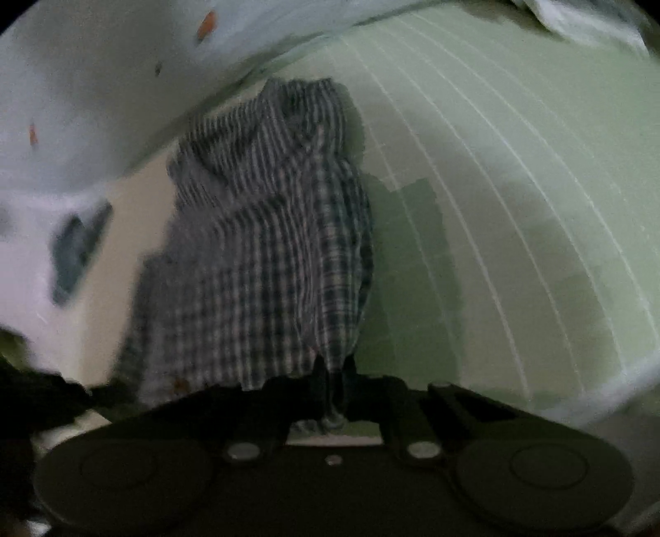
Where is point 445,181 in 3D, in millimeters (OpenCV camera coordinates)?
(95, -86, 228)

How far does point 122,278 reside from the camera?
417 mm

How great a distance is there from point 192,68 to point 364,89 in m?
0.354

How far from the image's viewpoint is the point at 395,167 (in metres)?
0.254

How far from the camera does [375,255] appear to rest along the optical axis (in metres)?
0.228

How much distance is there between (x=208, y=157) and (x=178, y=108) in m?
0.294

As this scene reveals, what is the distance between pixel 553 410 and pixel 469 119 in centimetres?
25.6

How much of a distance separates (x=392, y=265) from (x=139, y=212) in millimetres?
490

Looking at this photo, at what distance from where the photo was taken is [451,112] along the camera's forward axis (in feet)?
0.827

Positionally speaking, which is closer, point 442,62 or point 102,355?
point 442,62

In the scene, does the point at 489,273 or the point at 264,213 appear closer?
the point at 489,273

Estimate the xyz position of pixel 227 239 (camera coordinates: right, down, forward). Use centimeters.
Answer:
(-9.8, -4.6, 28.5)

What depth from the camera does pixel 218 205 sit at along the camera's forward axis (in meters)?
0.312

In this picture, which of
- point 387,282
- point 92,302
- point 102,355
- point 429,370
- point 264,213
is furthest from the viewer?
point 92,302

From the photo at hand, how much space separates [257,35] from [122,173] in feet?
1.649

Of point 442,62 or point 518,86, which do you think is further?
point 442,62

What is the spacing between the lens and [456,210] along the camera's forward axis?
21.4 cm

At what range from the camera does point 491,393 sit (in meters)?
0.160

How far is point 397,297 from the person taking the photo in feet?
0.688

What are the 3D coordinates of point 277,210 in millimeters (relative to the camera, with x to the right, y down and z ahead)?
(-46, -70, 270)

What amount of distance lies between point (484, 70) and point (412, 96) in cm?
10.1

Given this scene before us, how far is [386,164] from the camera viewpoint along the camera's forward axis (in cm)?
26.0

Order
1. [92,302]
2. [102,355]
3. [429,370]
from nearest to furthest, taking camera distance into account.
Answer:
[429,370], [102,355], [92,302]
